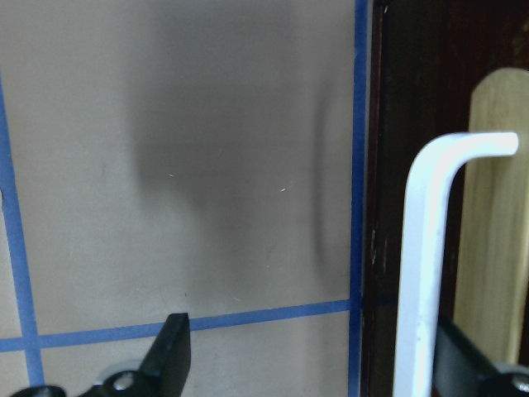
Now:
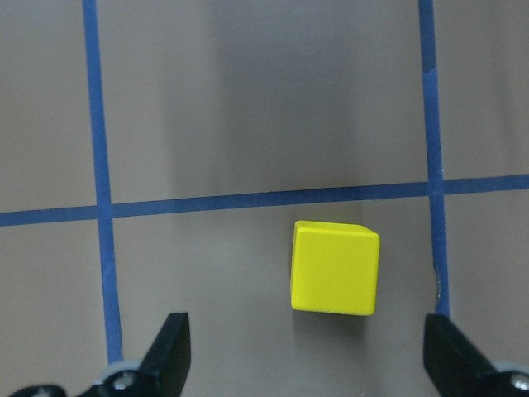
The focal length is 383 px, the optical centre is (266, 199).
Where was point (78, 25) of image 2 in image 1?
out of view
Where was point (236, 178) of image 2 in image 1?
out of view
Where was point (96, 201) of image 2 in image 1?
out of view
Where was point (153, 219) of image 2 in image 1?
out of view
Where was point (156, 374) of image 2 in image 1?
on the gripper
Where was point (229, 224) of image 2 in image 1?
out of view
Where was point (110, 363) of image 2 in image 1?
out of view
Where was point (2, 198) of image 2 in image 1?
out of view
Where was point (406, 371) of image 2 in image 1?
out of view
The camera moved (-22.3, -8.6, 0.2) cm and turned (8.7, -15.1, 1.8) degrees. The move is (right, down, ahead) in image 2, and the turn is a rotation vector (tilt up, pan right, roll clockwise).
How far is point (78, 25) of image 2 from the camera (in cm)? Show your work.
Match in image 1: out of view, so can't triangulate
Depth: about 27.4 cm
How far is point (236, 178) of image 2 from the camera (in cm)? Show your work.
Match in image 1: out of view, so can't triangulate
Depth: about 27.4 cm
